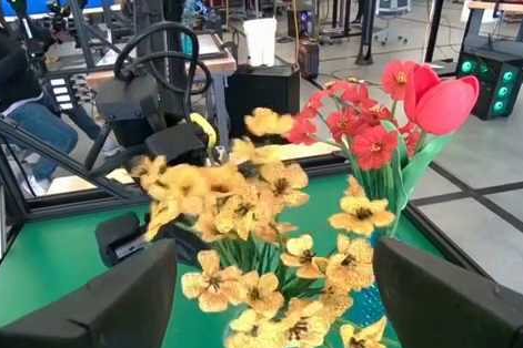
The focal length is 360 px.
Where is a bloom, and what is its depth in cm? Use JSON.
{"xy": [439, 103], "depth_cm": 26.0}
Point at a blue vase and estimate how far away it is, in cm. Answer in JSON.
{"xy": [366, 311], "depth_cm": 44.4}
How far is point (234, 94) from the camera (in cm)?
286.1
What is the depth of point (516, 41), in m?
3.093
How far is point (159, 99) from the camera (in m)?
0.356
